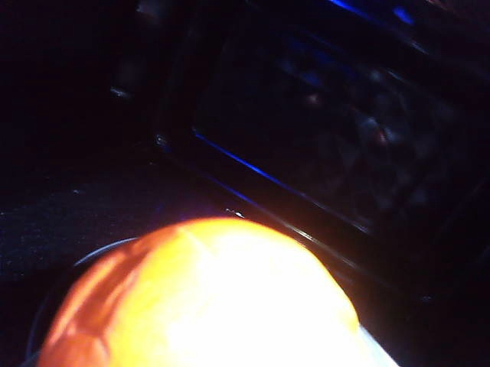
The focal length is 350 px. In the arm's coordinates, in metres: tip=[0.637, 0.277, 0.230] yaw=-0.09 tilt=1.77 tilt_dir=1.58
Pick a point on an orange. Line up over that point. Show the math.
Orange: at (207, 298)
Going straight down, the gripper lands at: (216, 317)
Gap right in the image ≈ -0.008 m
Gap up in the image ≈ -0.018 m (as if seen from straight overhead; perspective puts the point's pixel above the landing spot)
Image right, in the arm's axes = (cos(yaw), sin(yaw)) = (cos(-0.09), sin(-0.09)) = (0.996, -0.090)
Image up, in the arm's axes = (-sin(yaw), cos(yaw)) = (0.090, 0.996)
Move = gap right * image right + gap up * image up = -0.008 * (0.996, -0.090) + (-0.018) * (0.090, 0.996) = (-0.010, -0.017) m
Goal = tip + move = (0.637, 0.277) + (-0.010, -0.017) = (0.627, 0.260) m
Distance to move = sqrt((-0.010)^2 + (-0.017)^2) = 0.01972 m
Already lined up (within 0.02 m)? 0.01972 < 0.02, so yes
